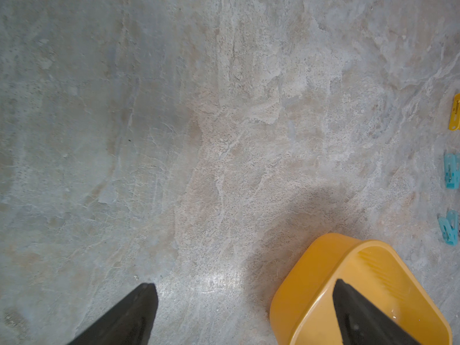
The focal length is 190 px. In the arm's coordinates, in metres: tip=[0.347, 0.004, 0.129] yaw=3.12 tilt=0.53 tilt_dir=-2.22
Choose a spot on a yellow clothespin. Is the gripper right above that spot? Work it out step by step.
Yellow clothespin: at (459, 112)
Where the gripper would land: (211, 224)
Gap right in the image: about 0.393 m
Gap up in the image: about 0.140 m
Image right, in the arm's axes = (cos(yaw), sin(yaw)) = (cos(3.12), sin(3.12)) = (-1.000, 0.022)
Image up, in the arm's axes = (-sin(yaw), cos(yaw)) = (-0.022, -1.000)
Move = gap right * image right + gap up * image up = 0.393 * (-1.000, 0.022) + 0.140 * (-0.022, -1.000) = (-0.396, -0.131) m
Goal = tip + move = (0.347, 0.004) + (-0.396, -0.131) = (-0.049, -0.127) m
Distance to move = sqrt((-0.396)^2 + (-0.131)^2) = 0.417 m
Lined up (within 0.02 m)? 0.417 >= 0.02, so no
